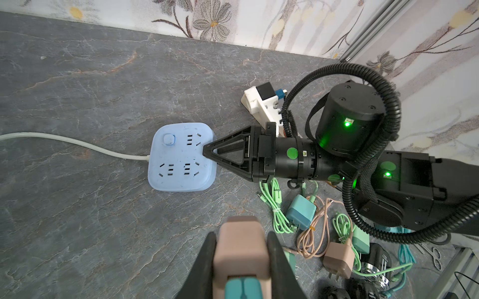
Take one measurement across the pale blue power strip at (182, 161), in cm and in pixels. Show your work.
True span ~ 10.2 cm
Opposite edges: (182, 123), (182, 191)
Apparent span = 191 - 123 = 68 px
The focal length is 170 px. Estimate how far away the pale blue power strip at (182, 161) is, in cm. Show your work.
Depth = focal length * true span / apparent span = 170 * 10.2 / 68 = 25.5 cm
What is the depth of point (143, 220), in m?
0.24
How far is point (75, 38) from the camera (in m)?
0.31
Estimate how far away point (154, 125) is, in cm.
30.0
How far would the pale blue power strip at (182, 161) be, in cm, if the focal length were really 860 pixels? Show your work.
Depth = focal length * true span / apparent span = 860 * 10.2 / 68 = 129.0 cm
